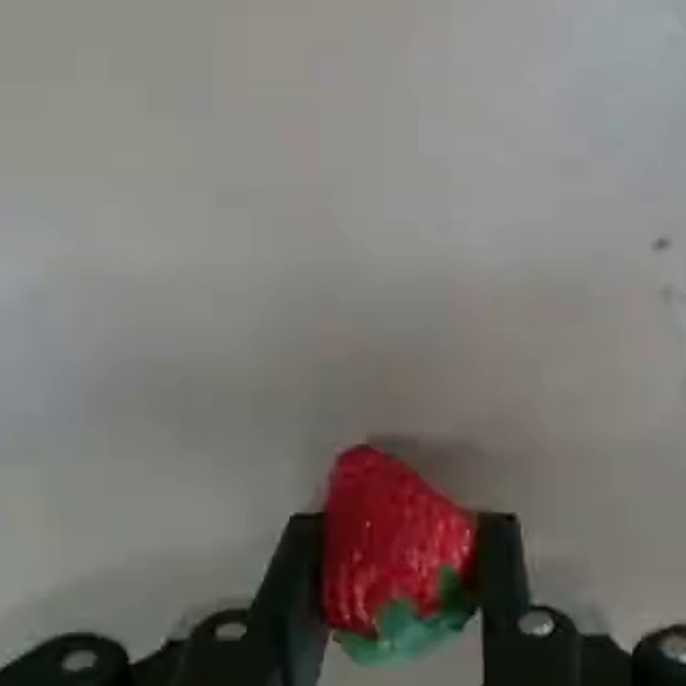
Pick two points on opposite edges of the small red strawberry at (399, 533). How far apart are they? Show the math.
Real span ≈ 3.3 cm
Edge pixels: (396, 657), (401, 462)
Span in the image = √((401 − 396)² + (657 − 462)²) = 195 px
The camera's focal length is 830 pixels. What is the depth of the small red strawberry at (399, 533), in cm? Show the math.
Distance from the camera = focal length × real span ÷ span in the image = 830 × 3.3 ÷ 195 = 14.0 cm
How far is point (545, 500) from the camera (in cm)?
16.1
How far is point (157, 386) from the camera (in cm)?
16.0
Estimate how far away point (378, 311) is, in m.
0.159
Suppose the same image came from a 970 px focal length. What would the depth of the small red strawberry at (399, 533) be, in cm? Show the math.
Distance from the camera = focal length × real span ÷ span in the image = 970 × 3.3 ÷ 195 = 16.4 cm
